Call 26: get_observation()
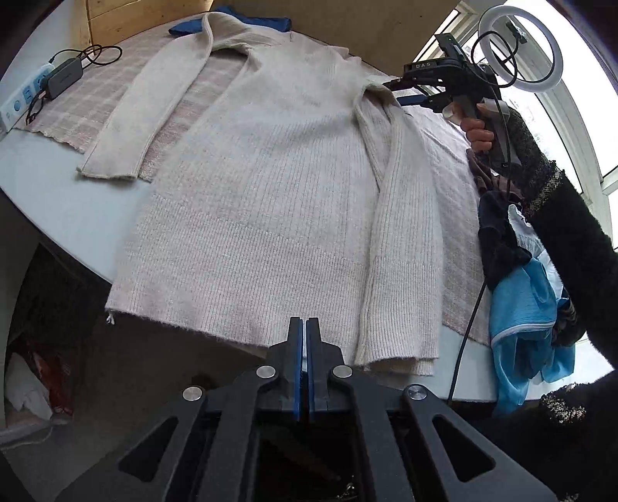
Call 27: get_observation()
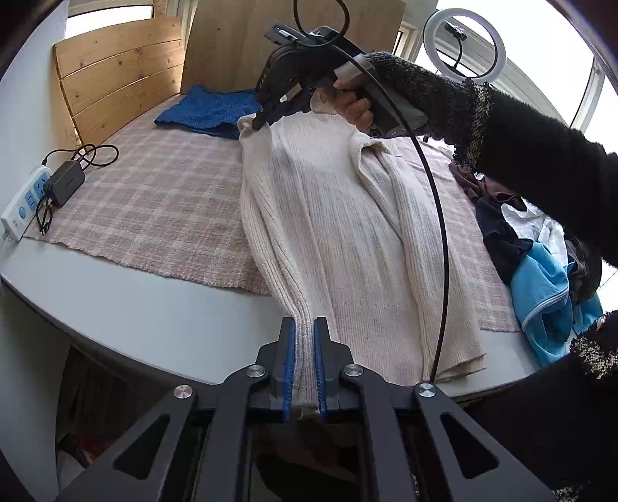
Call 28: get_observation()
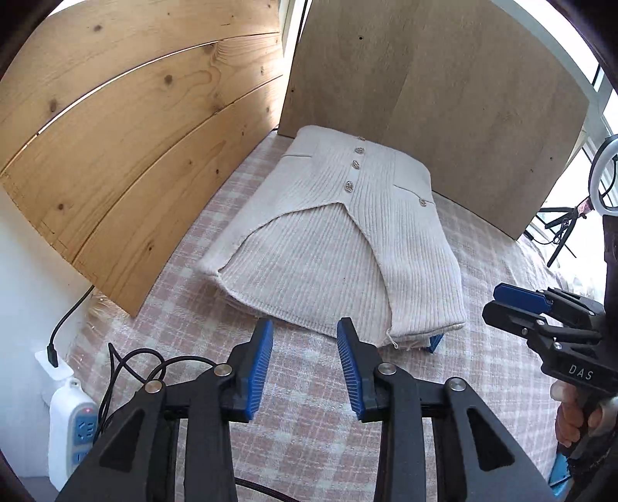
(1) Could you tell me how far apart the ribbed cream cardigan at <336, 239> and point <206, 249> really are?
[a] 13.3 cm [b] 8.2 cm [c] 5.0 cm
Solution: a
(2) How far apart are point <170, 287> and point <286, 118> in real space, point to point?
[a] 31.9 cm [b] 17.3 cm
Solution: a
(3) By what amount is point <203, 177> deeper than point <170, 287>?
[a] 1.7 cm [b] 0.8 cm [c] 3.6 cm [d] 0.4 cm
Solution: c
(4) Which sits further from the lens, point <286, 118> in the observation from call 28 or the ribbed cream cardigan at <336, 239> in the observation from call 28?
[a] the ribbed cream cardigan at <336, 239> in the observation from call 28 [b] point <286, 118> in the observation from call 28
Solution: b
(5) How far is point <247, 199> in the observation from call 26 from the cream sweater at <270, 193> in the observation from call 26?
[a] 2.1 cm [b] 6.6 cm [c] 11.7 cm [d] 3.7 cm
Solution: a
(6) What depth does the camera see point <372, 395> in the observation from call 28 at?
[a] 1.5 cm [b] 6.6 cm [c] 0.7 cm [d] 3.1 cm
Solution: b
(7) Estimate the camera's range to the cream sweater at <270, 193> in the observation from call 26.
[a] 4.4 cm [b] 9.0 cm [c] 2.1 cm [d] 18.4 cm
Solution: d
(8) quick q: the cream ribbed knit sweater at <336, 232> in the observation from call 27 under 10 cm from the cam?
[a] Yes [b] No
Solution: b
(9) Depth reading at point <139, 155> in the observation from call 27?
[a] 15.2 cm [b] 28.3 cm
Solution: b
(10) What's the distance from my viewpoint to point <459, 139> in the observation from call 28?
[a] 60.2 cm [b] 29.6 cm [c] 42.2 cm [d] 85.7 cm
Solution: b
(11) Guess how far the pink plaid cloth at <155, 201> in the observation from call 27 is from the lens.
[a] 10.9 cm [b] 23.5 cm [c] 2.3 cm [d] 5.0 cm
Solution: b
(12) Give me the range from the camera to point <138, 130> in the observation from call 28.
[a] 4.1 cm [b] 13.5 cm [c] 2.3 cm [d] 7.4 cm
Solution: b
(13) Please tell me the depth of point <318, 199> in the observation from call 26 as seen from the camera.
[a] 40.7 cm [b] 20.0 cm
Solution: b
